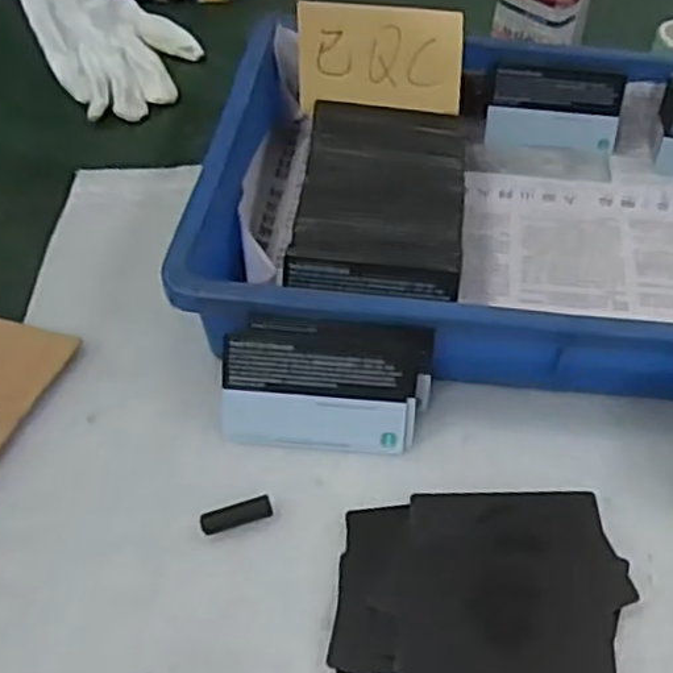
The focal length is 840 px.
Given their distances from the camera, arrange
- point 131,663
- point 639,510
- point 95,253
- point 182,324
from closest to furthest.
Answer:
1. point 131,663
2. point 639,510
3. point 182,324
4. point 95,253

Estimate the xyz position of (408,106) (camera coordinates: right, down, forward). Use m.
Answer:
(0.043, -0.135, 0.491)

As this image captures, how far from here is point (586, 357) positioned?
388 millimetres

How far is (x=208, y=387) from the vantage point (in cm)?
41.6

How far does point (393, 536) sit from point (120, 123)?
1.162 feet

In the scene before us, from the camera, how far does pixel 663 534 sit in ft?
1.188

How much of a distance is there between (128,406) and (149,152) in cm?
21.1

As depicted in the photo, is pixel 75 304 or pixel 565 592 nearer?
pixel 565 592

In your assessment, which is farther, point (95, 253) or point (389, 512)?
point (95, 253)

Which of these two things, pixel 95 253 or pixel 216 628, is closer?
pixel 216 628

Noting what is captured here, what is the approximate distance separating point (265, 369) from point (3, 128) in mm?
293

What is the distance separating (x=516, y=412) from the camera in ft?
1.332

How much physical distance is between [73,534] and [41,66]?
38.4 cm

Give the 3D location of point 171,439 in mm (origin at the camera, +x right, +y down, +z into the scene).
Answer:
(-75, 48, 397)

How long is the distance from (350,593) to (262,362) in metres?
0.111

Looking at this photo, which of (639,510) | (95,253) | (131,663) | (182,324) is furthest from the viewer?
(95,253)

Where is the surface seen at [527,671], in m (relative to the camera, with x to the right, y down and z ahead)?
(0.076, 0.133, 0.324)

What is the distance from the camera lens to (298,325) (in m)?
0.384

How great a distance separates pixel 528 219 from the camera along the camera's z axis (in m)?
0.498

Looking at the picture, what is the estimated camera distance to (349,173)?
0.462 m

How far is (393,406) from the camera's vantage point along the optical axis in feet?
1.284

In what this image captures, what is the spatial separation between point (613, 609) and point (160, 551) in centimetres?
19.2

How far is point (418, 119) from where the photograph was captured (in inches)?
19.32
